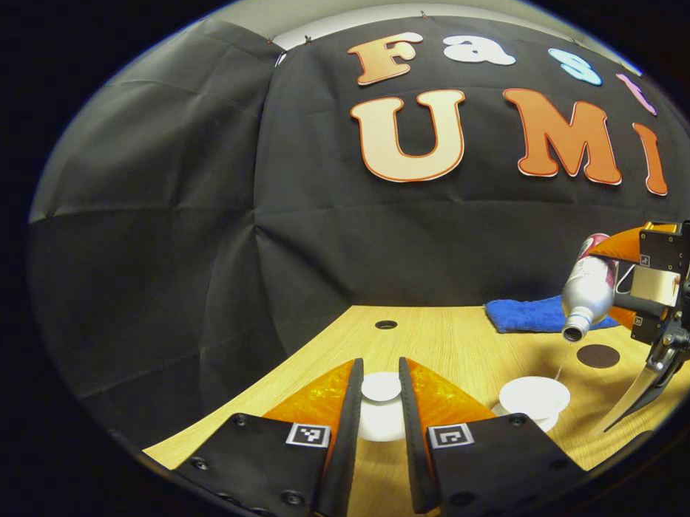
pixel (230, 407) distance from viewpoint ... 9.4 in.
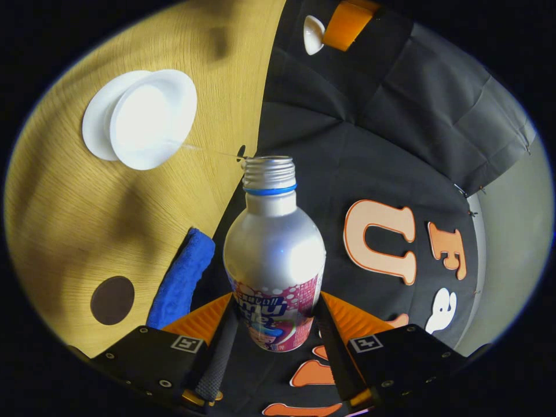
the blue cloth at (181, 277) distance from viewpoint ... 14.1 in.
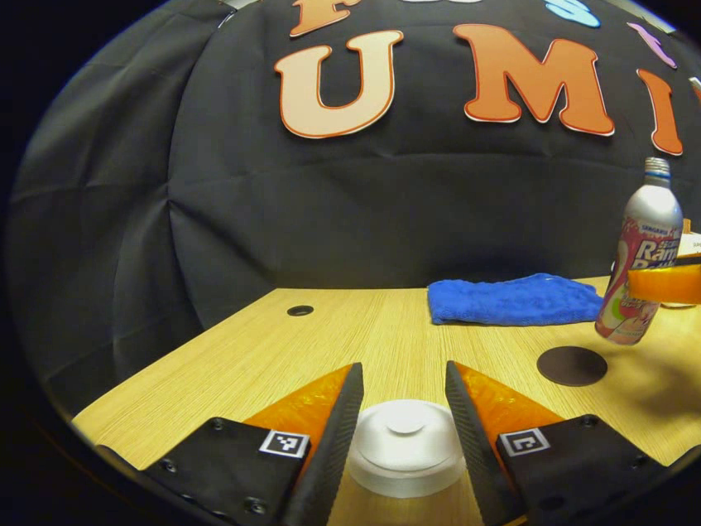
the table at (264, 351) distance from viewpoint ... 15.1 in.
